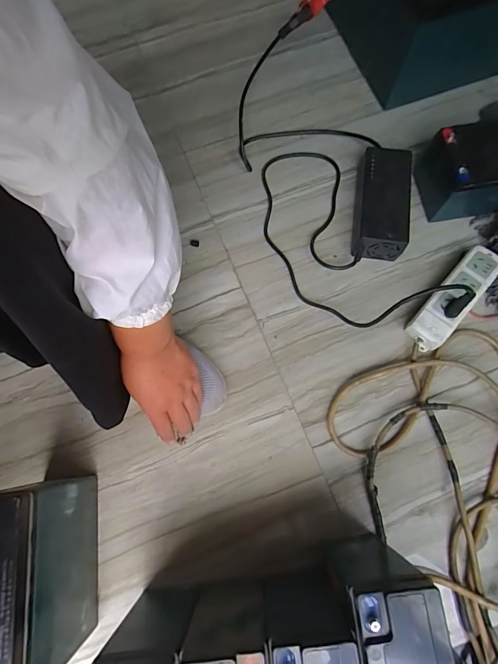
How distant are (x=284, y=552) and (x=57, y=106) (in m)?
0.514

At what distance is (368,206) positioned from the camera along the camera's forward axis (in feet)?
1.833

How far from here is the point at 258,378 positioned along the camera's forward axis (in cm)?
53.5

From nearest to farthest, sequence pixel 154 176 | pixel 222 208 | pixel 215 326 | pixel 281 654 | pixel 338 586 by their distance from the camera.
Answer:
pixel 154 176, pixel 281 654, pixel 338 586, pixel 215 326, pixel 222 208

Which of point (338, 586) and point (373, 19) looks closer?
point (338, 586)

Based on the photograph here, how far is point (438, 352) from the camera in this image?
543mm

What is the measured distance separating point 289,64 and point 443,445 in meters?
0.757

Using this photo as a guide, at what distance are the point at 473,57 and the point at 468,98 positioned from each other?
6.5cm

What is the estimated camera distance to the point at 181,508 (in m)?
0.491

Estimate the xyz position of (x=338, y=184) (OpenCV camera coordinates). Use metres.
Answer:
(0.152, -0.251, 0.630)

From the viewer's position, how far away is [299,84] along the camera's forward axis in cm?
71.2

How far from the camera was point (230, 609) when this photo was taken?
380 millimetres

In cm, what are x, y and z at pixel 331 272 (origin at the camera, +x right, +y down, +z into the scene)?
(13.1, -9.3, 58.3)

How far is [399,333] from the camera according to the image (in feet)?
1.812

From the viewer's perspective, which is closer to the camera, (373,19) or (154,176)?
(154,176)

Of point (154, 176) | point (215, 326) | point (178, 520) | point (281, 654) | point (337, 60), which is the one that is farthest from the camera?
point (337, 60)

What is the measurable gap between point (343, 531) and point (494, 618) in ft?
0.668

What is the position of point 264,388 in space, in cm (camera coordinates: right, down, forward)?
(2.2, 8.1, 53.2)

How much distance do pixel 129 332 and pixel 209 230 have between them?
29.8 centimetres

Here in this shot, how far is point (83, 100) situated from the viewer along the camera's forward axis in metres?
0.176

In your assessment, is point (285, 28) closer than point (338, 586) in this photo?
No

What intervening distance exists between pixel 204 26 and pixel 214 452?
821 mm

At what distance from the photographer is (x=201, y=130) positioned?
67.3 centimetres
